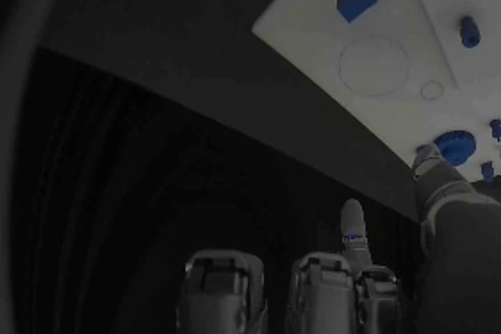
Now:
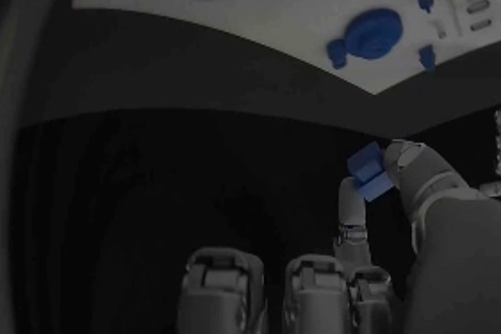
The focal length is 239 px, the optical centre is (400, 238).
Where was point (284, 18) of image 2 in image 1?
[396, 121]
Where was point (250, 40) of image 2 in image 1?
[366, 127]
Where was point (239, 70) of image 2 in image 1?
[346, 146]
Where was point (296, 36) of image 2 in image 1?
[399, 136]
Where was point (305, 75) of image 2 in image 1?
[391, 166]
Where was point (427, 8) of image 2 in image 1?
[497, 136]
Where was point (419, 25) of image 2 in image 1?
[487, 148]
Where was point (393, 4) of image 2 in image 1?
[472, 129]
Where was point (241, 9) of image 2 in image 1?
[370, 105]
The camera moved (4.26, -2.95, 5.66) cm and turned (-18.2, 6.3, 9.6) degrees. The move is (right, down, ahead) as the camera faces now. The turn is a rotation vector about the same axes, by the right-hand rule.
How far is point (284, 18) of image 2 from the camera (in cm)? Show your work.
Same point in image 1: (396, 121)
Lens distortion: too large to triangulate
Depth ≈ 15.4 cm
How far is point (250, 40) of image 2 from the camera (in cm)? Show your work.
Same point in image 1: (366, 127)
Lens distortion: too large to triangulate
Depth ≈ 15.8 cm
